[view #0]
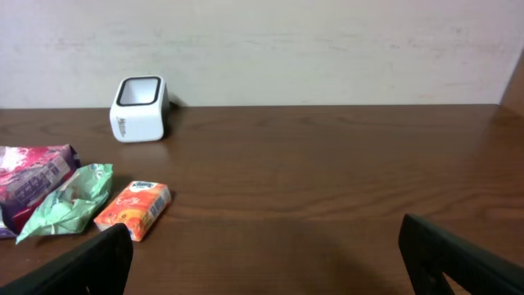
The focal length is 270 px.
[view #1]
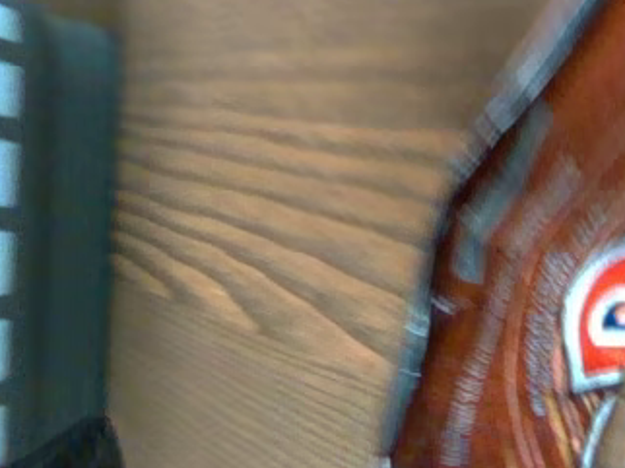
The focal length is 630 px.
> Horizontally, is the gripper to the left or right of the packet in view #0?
Right.
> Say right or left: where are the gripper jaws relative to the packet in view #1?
Left.
